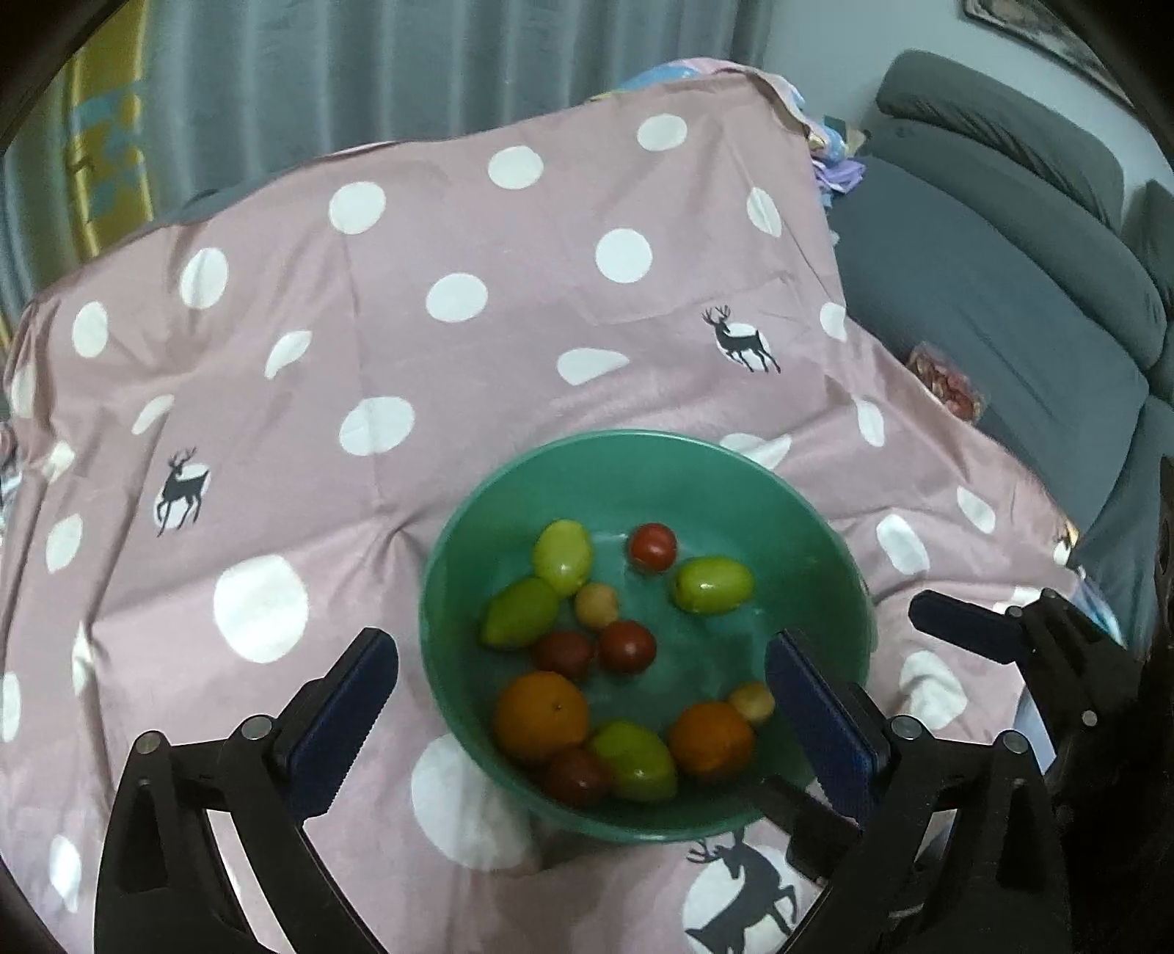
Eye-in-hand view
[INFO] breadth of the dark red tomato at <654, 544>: 30 millimeters.
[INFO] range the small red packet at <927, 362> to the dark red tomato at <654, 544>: 474 millimeters.
